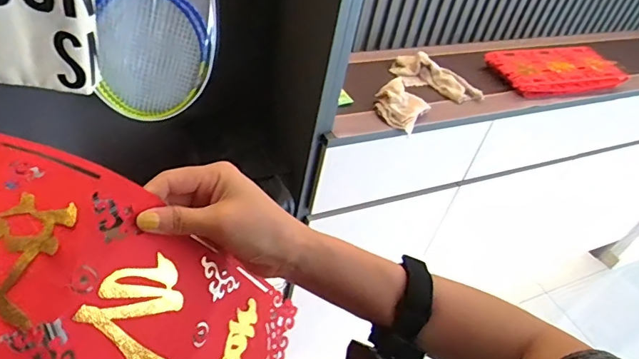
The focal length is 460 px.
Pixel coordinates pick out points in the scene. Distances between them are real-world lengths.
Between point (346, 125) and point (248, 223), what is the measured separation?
53.4 centimetres

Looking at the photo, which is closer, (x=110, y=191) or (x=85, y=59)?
(x=110, y=191)

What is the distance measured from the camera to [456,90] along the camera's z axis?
3.144 ft

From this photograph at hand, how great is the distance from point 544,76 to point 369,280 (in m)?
0.878

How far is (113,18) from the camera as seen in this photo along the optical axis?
73.9cm

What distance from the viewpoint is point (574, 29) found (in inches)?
64.49

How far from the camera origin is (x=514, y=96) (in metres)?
1.003

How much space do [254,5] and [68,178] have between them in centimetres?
66.0

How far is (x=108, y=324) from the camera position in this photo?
0.968ft

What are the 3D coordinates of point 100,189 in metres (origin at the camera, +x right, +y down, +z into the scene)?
(-0.148, 0.007, 0.305)

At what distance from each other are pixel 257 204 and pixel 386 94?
59.3 centimetres

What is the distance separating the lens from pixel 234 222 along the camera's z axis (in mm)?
317

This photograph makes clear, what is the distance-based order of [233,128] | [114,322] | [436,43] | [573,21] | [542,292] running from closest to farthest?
[114,322] → [233,128] → [436,43] → [573,21] → [542,292]

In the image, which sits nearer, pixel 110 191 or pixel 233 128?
pixel 110 191

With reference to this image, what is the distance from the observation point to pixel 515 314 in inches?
15.41

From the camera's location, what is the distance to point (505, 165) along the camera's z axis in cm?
111.8

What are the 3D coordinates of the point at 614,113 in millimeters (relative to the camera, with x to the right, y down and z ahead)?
(752, -168, 1196)

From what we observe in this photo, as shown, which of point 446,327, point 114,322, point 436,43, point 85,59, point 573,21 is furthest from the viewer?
point 573,21

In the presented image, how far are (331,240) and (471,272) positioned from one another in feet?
6.383

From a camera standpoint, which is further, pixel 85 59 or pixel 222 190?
pixel 85 59

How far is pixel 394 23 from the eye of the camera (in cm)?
105.0

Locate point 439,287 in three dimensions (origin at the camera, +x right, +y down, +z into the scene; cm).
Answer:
(9.8, 8.8, 38.1)

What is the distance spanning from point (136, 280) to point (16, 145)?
0.515ft
